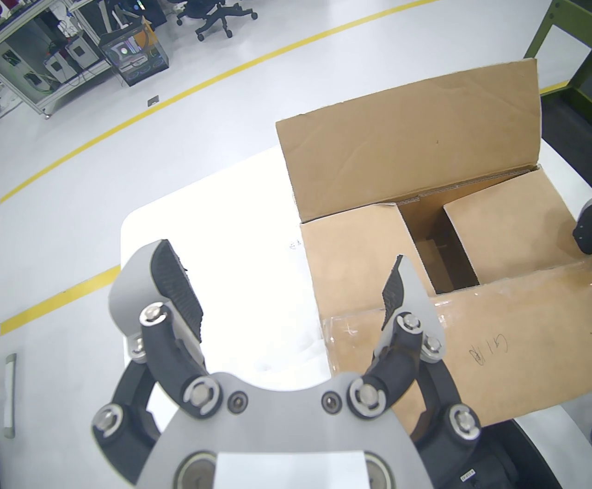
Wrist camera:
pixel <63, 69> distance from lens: 82.0 in
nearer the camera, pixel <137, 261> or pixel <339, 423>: pixel <339, 423>
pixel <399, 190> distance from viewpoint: 10.8 in
